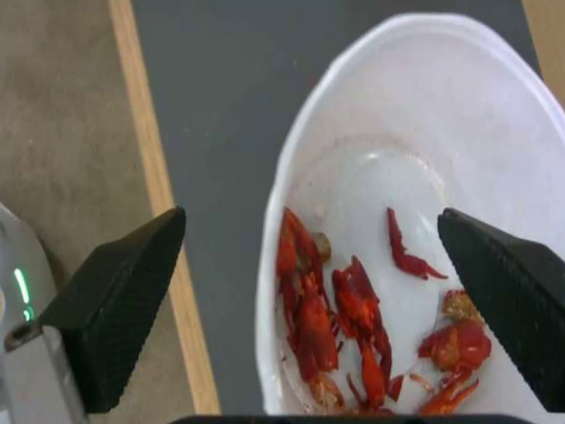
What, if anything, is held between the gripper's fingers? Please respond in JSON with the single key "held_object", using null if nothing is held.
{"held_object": null}
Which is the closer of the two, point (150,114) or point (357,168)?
point (150,114)
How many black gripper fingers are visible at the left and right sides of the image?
Two gripper fingers
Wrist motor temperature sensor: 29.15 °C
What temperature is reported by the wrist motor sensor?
The wrist motor sensor reports a temperature of 29.15 °C.
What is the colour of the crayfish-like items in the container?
The crayfish-like items are predominantly red.
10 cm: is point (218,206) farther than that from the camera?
yes
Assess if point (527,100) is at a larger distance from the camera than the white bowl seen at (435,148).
no
